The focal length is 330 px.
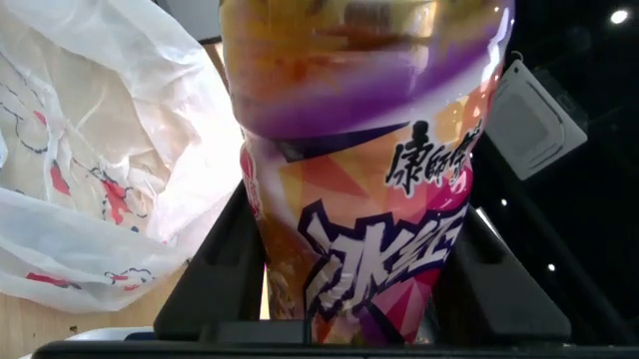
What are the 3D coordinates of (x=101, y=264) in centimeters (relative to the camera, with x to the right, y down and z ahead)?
(-13.2, 5.2, 19.6)

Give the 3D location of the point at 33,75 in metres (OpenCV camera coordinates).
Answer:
(-0.235, -0.085, 0.266)

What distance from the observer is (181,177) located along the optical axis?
1.177 ft

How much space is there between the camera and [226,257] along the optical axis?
0.082 metres

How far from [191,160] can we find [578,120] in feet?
9.671

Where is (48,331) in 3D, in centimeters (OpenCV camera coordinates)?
(-14.2, 8.0, 16.9)

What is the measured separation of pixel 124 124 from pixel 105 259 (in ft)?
0.734

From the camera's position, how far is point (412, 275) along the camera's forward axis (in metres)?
0.081

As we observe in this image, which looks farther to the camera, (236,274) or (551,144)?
(551,144)

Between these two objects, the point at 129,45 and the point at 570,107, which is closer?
the point at 129,45

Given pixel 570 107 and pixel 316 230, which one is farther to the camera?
pixel 570 107

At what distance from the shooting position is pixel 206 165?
361 millimetres

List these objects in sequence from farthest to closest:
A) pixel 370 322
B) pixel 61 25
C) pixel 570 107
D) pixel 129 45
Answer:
pixel 570 107 → pixel 129 45 → pixel 61 25 → pixel 370 322

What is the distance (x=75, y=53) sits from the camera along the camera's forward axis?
12.06 inches

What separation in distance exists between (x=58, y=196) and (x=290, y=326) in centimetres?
24.9

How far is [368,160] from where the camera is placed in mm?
64

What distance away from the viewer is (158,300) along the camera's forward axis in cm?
30.3

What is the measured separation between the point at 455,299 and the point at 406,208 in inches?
1.18

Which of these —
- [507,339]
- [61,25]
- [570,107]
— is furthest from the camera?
[570,107]

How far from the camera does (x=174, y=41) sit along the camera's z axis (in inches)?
13.85

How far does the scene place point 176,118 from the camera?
383mm

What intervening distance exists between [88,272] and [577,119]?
10.082 ft
